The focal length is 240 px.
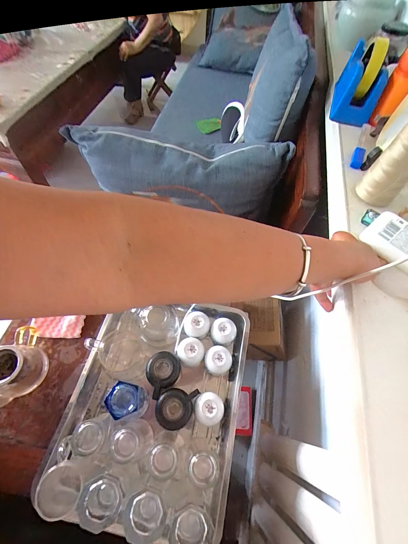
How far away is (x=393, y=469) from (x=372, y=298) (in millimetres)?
172

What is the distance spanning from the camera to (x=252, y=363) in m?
1.11

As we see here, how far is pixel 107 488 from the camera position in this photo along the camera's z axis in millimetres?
388

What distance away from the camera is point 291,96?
583 millimetres

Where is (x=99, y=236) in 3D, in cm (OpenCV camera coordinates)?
(-6.5, -2.2, 15.1)

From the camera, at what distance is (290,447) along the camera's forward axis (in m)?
0.55

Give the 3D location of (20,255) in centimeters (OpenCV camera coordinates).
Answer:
(-9.9, -0.9, 13.1)

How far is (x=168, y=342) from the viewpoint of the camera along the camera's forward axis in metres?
0.58

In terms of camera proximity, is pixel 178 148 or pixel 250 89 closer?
pixel 178 148

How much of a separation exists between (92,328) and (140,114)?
2.03 metres

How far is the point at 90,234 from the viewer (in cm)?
14.9

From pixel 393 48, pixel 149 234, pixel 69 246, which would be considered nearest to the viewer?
pixel 69 246

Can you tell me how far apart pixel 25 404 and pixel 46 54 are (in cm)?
177.1

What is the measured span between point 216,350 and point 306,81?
25.94 inches

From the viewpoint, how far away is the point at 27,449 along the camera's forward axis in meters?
0.47

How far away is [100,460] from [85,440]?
0.06 metres

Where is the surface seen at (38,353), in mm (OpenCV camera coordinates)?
(-361, 178, 529)

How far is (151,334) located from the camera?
54.6 cm

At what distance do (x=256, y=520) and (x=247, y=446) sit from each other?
0.30 metres

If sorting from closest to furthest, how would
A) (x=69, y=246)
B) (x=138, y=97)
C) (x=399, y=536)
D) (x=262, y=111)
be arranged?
(x=69, y=246), (x=399, y=536), (x=262, y=111), (x=138, y=97)

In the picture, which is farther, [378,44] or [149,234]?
[378,44]

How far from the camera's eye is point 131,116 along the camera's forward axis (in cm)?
209.2

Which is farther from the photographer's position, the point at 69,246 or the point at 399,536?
the point at 399,536
